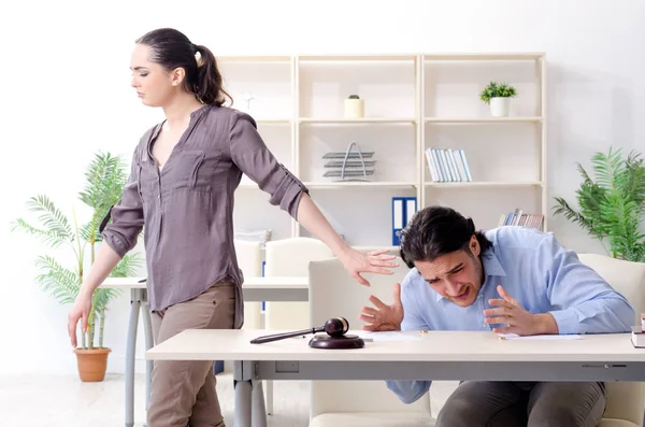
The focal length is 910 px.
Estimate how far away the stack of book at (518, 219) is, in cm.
570.3
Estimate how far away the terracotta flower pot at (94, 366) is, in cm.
569.5
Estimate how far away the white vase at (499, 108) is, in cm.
571.5
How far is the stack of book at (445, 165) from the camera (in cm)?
567.6
